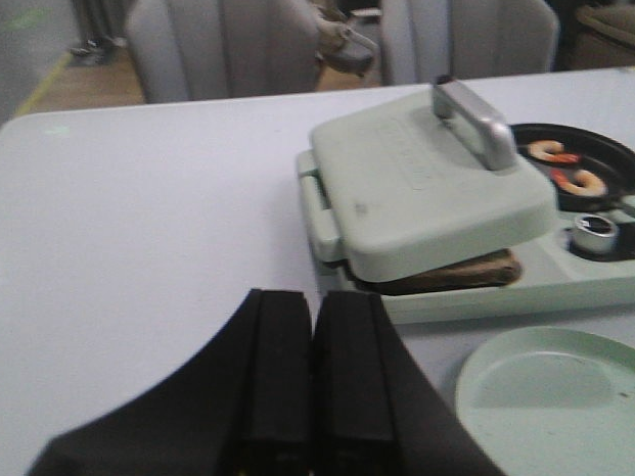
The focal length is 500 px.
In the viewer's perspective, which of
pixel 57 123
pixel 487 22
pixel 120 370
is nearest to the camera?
pixel 120 370

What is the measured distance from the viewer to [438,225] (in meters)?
0.370

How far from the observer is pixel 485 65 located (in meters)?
1.375

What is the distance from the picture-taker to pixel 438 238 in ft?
1.207

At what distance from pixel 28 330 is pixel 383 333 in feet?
1.455

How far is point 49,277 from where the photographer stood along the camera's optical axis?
50.5 centimetres

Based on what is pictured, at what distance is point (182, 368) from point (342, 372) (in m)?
0.026

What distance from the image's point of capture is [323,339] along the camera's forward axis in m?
0.099

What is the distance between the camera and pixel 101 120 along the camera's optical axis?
81.0 centimetres

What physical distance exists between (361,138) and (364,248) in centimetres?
17.1

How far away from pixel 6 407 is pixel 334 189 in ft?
1.007

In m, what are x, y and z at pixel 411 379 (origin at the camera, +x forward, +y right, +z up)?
(0.086, 0.016, -0.024)

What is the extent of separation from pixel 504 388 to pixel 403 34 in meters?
1.090

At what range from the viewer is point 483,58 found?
1.368m

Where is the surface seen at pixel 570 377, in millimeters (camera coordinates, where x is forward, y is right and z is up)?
(398, 196, -108)

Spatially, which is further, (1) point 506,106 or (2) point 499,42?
(2) point 499,42

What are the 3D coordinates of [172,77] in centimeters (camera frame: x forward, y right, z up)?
(134.2, -39.3, 43.6)

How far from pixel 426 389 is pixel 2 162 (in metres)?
0.776

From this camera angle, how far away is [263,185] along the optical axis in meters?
0.646

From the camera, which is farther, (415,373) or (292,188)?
(292,188)

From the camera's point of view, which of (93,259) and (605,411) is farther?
(93,259)

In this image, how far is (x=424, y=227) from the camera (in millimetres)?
371

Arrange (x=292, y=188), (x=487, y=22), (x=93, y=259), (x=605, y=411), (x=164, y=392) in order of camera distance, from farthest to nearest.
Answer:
(x=487, y=22) → (x=292, y=188) → (x=93, y=259) → (x=605, y=411) → (x=164, y=392)
